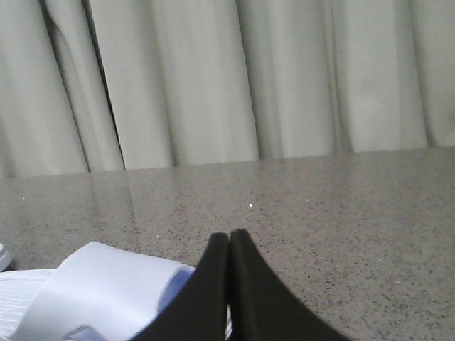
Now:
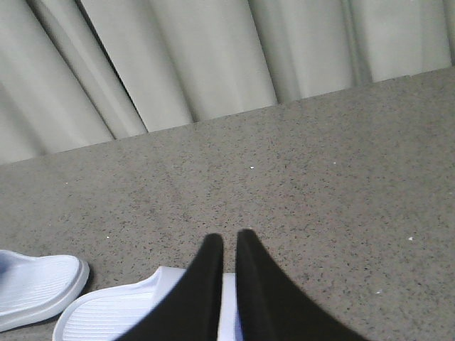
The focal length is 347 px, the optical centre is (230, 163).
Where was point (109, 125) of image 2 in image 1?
[88, 156]
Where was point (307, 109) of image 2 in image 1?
[287, 165]
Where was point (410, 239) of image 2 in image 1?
[381, 260]
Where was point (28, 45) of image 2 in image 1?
[34, 64]
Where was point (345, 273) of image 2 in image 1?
[305, 283]
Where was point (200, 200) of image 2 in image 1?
[159, 218]
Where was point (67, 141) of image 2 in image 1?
[40, 167]
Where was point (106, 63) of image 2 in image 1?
[103, 93]
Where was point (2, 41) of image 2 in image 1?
[11, 57]
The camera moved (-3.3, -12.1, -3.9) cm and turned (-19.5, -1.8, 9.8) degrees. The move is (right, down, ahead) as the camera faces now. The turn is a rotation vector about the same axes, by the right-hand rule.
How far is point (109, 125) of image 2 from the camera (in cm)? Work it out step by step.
In image 1: (88, 156)
Lens distortion: small
Corrected for the turn = (88, 156) rotated by (19.5, 1.8, -9.8) degrees = (84, 59)
Disparity in y = 59 - 125 = -66 px
Pixels from centre = 59 - 163 = -104 px
Depth = (focal length * move down - pixels from centre * move ahead) / disparity = (347 * (-12.1) - (-104) * (-3.9)) / (-66) = (-4198.7 - 405.6) / (-66) = -4604.3 / (-66) = 69.8 cm
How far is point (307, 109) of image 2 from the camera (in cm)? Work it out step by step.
In image 1: (287, 165)
Lens distortion: small
Corrected for the turn = (287, 165) rotated by (19.5, 1.8, -9.8) degrees = (291, 31)
Disparity in y = 31 - 109 = -78 px
Pixels from centre = 31 - 163 = -132 px
Depth = (focal length * move down - pixels from centre * move ahead) / disparity = (347 * (-12.1) - (-132) * (-3.9)) / (-78) = (-4198.7 - 514.8) / (-78) = -4713.5 / (-78) = 60.4 cm
